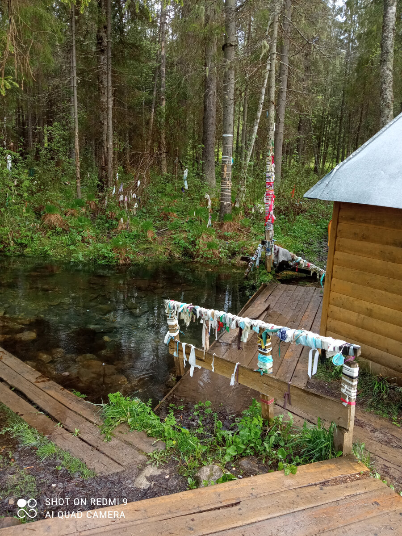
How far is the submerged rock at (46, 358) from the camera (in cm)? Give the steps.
Opposite edges: (37, 354), (51, 360)
Physical size ~ 26.2 cm
Apparent size = sqrt((51 - 37)**2 + (360 - 354)**2) = 15 px
Focal length ~ 350 px
Depth = focal length * physical size / apparent size = 350 * 26.2 / 15 = 611.3 cm
